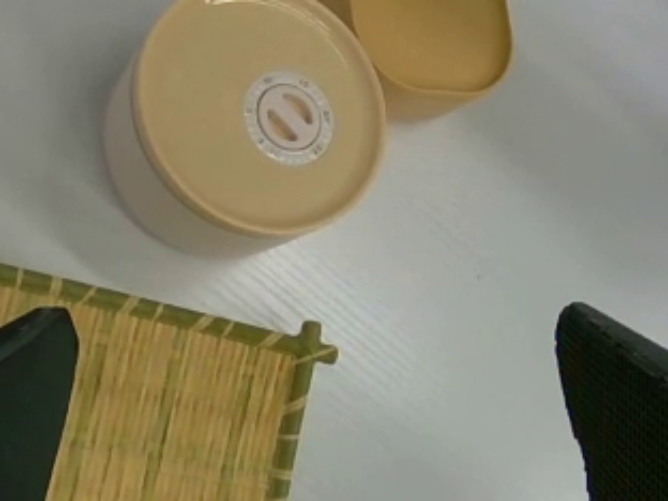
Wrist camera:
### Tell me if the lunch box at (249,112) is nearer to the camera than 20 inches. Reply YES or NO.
YES

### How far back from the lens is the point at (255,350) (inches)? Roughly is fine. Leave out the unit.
15

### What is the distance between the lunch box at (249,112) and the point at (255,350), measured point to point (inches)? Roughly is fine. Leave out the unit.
4

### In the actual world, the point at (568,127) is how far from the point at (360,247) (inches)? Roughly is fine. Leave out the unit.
7

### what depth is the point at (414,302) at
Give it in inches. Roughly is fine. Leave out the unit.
18

